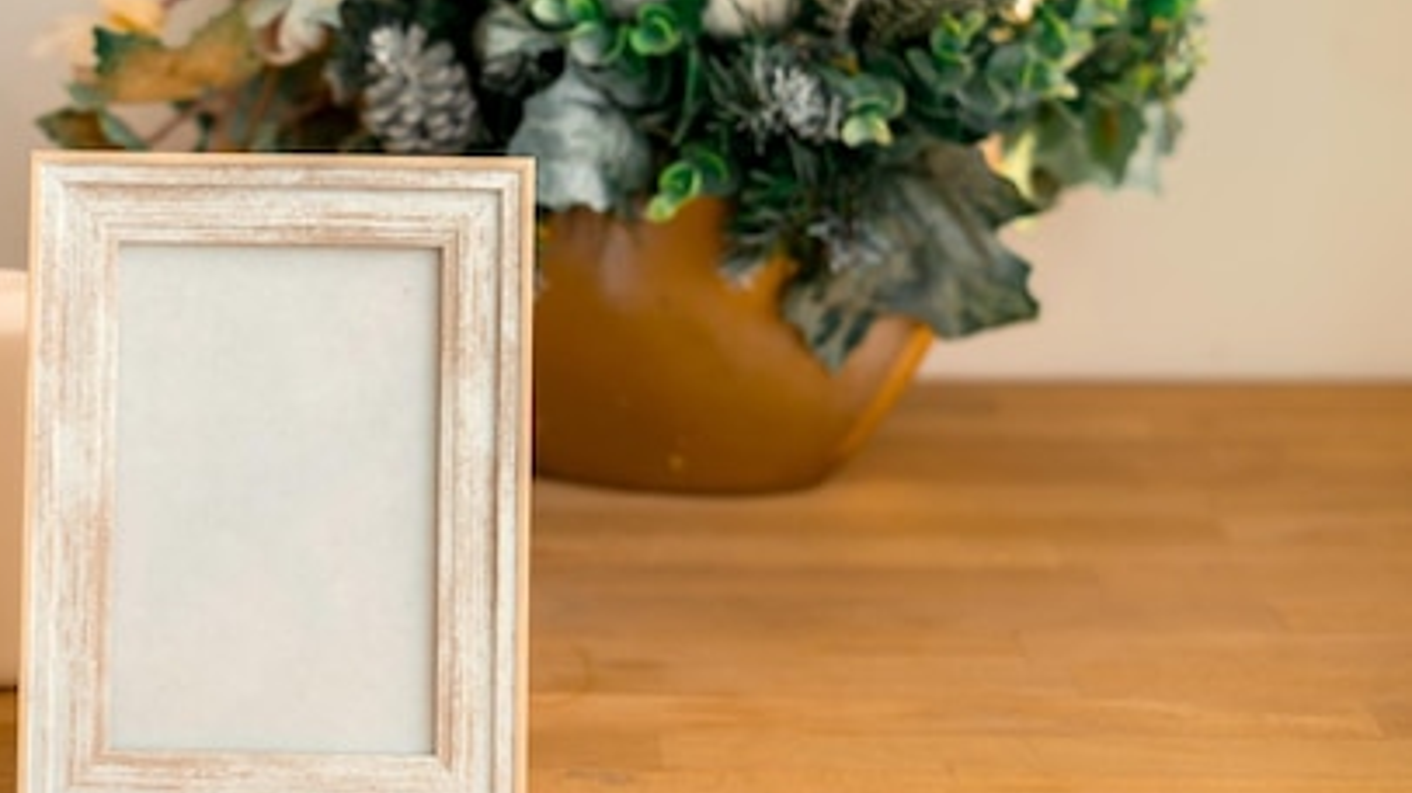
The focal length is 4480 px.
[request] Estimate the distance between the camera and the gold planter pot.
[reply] 1.70 metres.
